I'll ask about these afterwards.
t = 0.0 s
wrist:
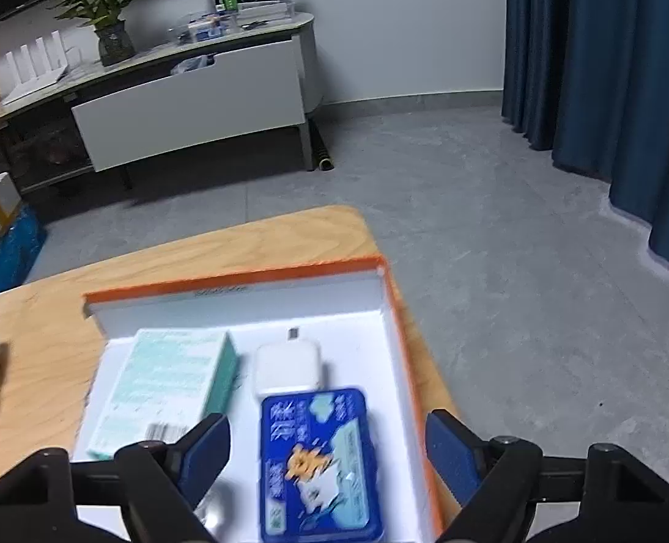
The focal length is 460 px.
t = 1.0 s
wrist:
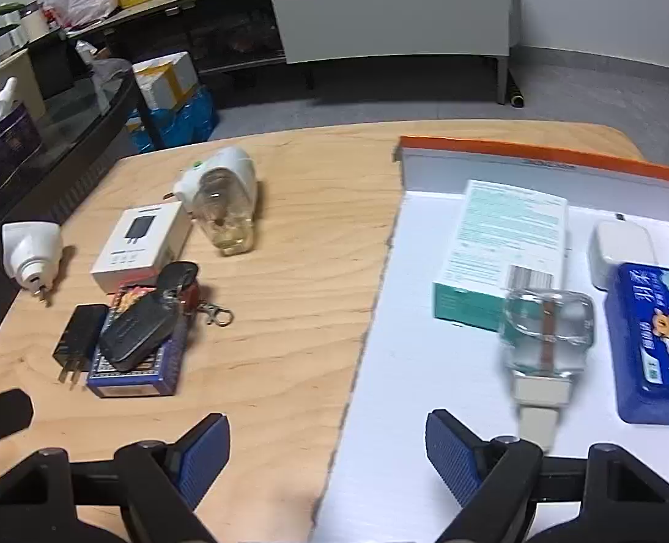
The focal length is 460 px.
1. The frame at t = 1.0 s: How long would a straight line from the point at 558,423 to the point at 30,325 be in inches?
about 15.5 in
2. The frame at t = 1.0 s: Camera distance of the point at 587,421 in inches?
about 8.0 in
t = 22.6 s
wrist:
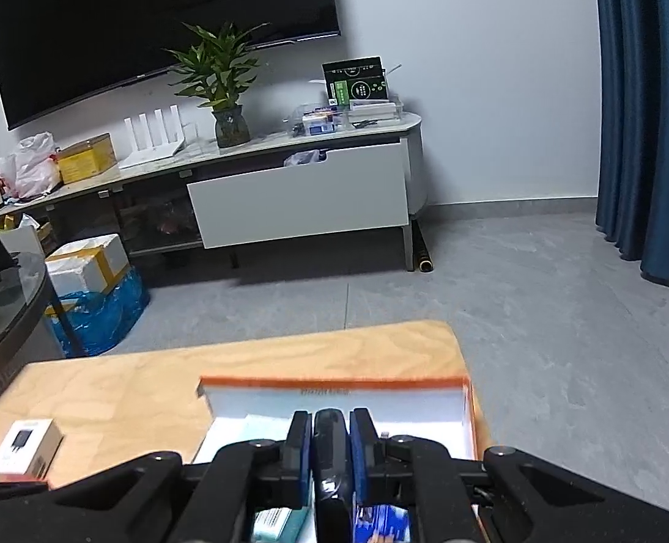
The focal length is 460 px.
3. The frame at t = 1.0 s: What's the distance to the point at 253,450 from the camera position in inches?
about 8.9 in
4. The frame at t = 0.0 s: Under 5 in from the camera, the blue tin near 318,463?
no
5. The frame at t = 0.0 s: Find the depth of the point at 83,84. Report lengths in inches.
about 41.4 in
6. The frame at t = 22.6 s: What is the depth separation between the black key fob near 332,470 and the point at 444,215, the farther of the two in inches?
about 63.3 in
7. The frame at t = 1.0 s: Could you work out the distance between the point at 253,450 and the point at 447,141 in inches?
about 9.6 in
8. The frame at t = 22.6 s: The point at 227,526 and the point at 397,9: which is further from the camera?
the point at 397,9
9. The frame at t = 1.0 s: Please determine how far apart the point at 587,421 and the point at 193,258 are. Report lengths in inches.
about 11.5 in
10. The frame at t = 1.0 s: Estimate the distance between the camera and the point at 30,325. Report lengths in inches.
about 12.8 in
